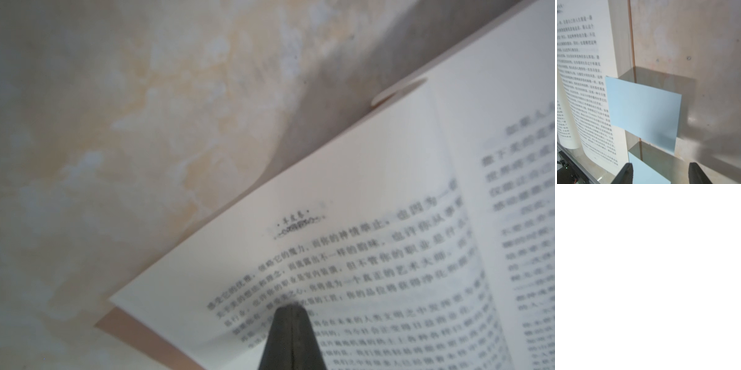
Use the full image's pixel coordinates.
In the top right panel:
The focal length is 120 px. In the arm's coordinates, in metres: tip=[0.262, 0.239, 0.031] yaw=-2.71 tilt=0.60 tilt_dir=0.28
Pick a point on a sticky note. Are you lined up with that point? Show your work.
Sticky note: pixel (650, 177)
Where the gripper would land if lowered vertically: (676, 149)
Error right in the image ≈ -0.026 m
Error up in the image ≈ -0.046 m
Image right, in the arm's axes = (cos(yaw), sin(yaw)) = (cos(-2.71), sin(-2.71)) = (-0.908, -0.418)
Image up, in the arm's axes = (-sin(yaw), cos(yaw)) = (0.418, -0.908)
Move = error right × image right + error up × image up = -0.026 × (-0.908, -0.418) + (-0.046) × (0.418, -0.908) = (0.004, 0.053) m
Goal = tip + move = (0.262, 0.239) + (0.004, 0.053) = (0.266, 0.292) m
Length of the move = √(0.004² + 0.053²) = 0.053 m
Lined up (within 0.02 m)? 0.053 ≥ 0.02, so no
